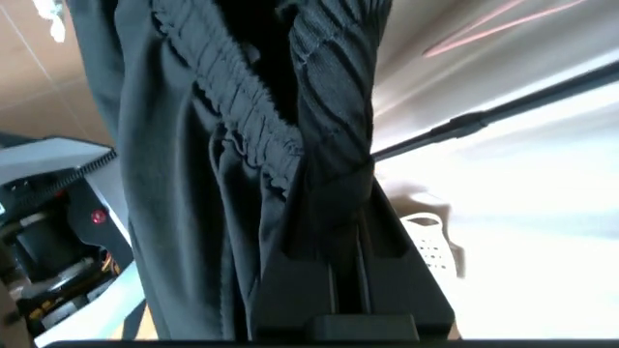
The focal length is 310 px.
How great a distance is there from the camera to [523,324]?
942 mm

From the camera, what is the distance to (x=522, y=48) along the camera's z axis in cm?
59.7

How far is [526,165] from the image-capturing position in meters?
0.680

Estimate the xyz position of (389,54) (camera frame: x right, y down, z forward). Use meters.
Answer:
(0.232, -0.342, 0.887)

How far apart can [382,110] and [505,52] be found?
1.453 feet

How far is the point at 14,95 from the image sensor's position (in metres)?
0.866

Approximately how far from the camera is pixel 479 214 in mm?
870

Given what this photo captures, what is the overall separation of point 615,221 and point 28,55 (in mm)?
1487

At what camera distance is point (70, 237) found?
73.1 centimetres

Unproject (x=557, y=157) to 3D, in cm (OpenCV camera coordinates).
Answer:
(50.1, -3.5, 61.9)

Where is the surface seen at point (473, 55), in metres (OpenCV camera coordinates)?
(0.373, -0.268, 0.697)

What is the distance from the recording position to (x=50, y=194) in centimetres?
71.1

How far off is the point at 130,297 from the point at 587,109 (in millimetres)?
1027

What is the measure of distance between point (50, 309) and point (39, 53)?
2.336 ft

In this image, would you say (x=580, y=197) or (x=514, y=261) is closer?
(x=580, y=197)

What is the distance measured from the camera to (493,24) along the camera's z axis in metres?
0.624

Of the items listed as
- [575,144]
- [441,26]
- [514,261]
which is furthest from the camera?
[514,261]

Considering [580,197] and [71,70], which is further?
[71,70]

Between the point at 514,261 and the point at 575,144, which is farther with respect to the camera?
the point at 514,261

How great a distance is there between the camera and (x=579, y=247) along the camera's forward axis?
2.217 feet

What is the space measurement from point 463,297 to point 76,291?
1208mm

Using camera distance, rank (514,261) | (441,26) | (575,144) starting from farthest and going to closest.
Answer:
(514,261)
(441,26)
(575,144)

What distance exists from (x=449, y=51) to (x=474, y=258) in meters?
0.637
